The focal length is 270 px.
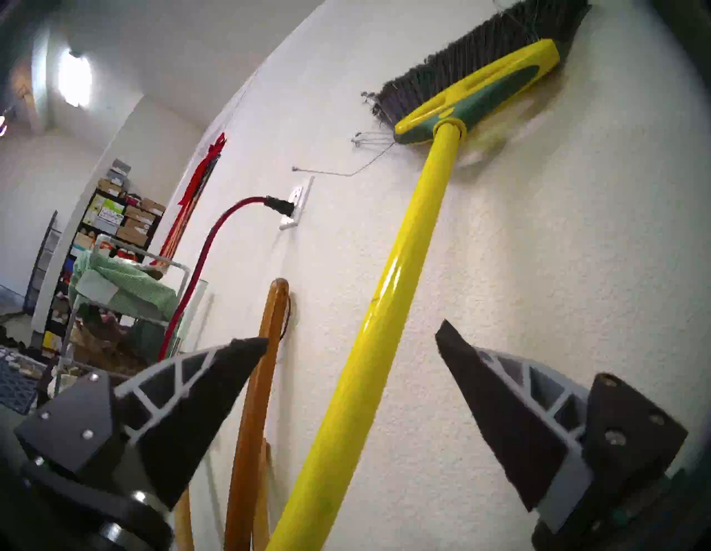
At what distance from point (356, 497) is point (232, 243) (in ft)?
2.266

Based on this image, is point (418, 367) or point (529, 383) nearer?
point (529, 383)

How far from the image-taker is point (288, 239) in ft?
1.734

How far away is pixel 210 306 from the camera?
2.253 ft

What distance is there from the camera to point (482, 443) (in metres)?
0.192

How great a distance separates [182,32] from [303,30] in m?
1.478

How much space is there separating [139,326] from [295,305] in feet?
3.132

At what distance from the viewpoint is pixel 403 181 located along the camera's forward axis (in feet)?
1.202

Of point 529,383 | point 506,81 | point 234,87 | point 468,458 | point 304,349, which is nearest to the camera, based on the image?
point 529,383

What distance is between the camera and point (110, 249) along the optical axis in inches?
92.30

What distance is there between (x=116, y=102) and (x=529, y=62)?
4808 mm

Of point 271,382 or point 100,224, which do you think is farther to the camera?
point 100,224

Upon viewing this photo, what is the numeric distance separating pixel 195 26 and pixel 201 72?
57.4cm

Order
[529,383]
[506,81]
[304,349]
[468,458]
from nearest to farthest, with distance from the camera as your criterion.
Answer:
[529,383]
[468,458]
[506,81]
[304,349]

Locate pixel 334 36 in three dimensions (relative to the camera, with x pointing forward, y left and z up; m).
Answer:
(0.953, 0.069, 0.927)

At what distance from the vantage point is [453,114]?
26.3 cm

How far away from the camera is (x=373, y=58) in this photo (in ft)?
1.987

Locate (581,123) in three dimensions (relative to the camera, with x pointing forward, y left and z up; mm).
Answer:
(222, -228, 145)

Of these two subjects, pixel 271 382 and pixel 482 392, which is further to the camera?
pixel 271 382

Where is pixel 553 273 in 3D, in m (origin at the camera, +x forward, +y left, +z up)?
(0.203, -0.164, -0.003)

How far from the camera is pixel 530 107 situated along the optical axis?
0.268 m

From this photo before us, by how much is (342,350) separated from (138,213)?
10.666ft

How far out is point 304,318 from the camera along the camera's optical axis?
40.2cm
